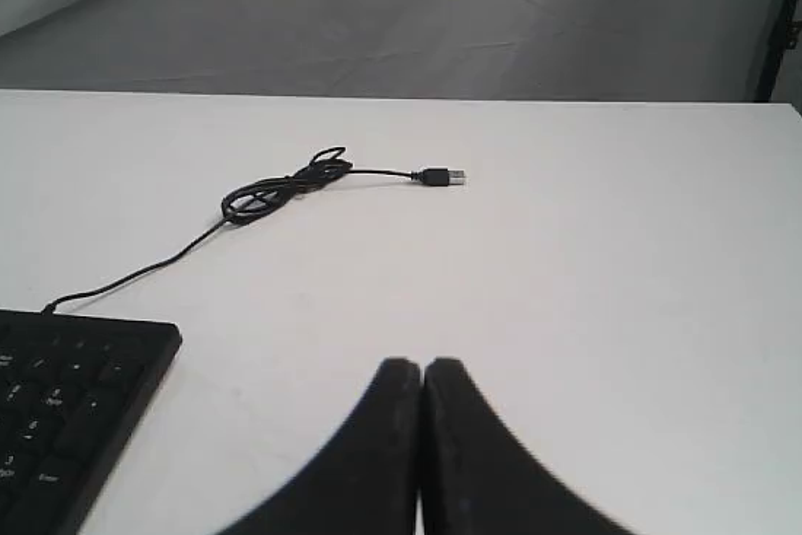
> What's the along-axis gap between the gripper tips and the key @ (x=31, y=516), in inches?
Around 5.1 inches forward.
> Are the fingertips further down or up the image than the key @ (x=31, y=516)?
In the image, the fingertips appear further up.
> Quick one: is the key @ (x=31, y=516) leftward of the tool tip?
yes
